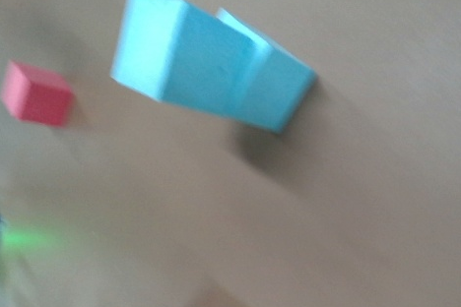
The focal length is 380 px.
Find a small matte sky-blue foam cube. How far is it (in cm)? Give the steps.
Location: (178, 55)
Edges: (120, 36), (244, 67)
Apparent size = √((244 - 120)² + (67 - 36)²) = 128 px
True size ≈ 8.4 cm
Depth = focal length · true size / apparent size = 380 · 8.4 / 128 = 24.9 cm
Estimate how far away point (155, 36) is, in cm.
23.4
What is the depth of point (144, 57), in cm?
24.0
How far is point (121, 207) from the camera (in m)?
0.47
